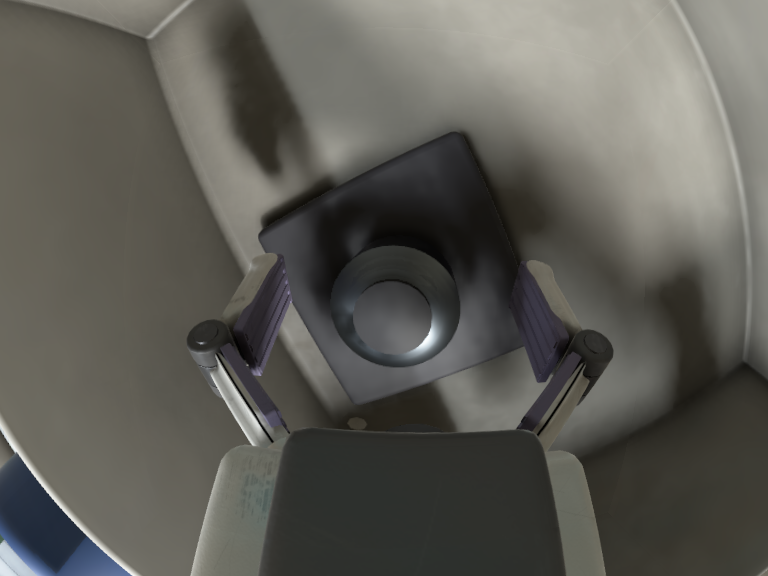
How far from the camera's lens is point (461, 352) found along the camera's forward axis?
7.44 inches

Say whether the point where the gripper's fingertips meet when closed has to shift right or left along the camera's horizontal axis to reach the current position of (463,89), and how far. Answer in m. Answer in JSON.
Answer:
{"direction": "right", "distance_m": 0.036}

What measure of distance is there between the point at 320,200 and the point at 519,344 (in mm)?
140

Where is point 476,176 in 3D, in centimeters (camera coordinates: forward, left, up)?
(15.8, -4.7, 5.7)

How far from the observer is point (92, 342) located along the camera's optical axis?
0.296ft

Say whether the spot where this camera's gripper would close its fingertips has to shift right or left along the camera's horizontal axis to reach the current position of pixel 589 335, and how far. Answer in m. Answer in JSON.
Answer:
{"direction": "right", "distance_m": 0.058}

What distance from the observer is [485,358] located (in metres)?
0.188

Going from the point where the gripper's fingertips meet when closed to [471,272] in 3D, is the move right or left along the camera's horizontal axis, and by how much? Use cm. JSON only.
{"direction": "right", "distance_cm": 3.9}

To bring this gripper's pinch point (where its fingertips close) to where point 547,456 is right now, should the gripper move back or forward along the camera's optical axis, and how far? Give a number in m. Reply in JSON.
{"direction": "back", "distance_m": 0.085}

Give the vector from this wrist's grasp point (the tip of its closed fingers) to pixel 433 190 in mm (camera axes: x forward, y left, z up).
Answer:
(27, -18, 46)

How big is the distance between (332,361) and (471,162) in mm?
141

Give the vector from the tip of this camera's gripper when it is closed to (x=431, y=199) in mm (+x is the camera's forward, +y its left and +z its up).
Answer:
(28, -17, 42)

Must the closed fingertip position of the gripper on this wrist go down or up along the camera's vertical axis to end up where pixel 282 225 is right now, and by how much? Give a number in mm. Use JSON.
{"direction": "up", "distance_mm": 32}

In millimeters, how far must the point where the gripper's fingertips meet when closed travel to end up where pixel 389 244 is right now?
18

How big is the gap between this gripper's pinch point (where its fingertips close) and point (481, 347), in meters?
0.080

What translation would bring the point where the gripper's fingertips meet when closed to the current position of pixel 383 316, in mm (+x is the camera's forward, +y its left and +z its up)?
(2, 8, -15)

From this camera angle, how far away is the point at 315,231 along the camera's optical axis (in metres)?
0.178

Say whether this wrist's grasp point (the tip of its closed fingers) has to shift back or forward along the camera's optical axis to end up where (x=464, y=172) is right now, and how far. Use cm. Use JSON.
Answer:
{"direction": "forward", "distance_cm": 2.2}

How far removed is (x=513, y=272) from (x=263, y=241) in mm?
142

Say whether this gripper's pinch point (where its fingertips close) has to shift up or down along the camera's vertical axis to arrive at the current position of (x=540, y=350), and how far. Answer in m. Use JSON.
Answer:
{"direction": "down", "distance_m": 0.025}
